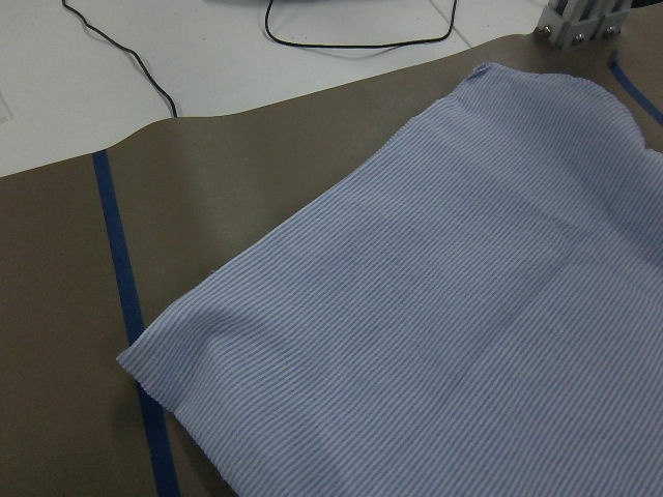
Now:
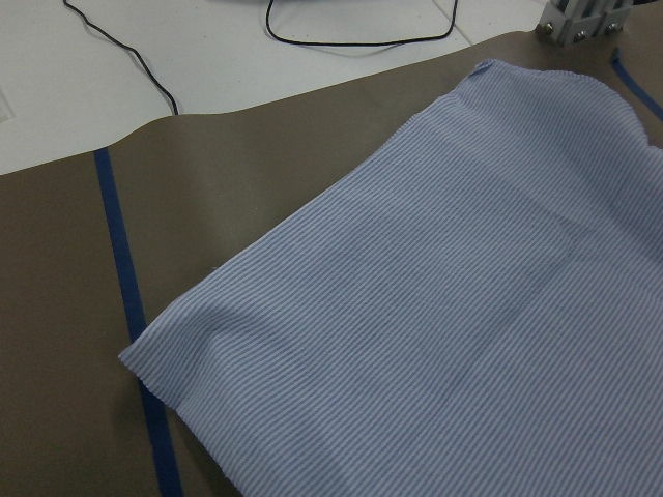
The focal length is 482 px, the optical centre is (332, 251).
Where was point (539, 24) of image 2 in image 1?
[537, 27]
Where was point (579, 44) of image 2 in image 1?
[577, 46]
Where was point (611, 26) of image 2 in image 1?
[609, 29]
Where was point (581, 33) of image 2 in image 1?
[579, 36]
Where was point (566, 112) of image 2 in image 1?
[563, 115]
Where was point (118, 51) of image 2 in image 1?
[117, 53]
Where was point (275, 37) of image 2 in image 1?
[274, 39]
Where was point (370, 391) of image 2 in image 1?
[368, 394]
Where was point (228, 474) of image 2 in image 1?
[225, 477]
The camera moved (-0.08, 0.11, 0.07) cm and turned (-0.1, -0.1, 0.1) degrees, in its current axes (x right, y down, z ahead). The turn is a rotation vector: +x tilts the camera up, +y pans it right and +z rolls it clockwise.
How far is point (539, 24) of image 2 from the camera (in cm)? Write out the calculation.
Same point in image 1: (537, 27)
Lens distortion: small
Corrected for the turn = (537, 27) rotated by (0.1, 0.1, -0.1) degrees = (538, 25)
Disparity in x = 538 - 539 = -1 px, too small to triangulate
Estimated depth ≈ 40.3 cm
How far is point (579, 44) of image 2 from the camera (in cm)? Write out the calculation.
Same point in image 1: (577, 46)
Lens distortion: small
Corrected for the turn = (577, 46) rotated by (0.1, 0.1, -0.1) degrees = (578, 44)
Disparity in x = 578 - 579 = -1 px, too small to triangulate
Estimated depth ≈ 39.8 cm
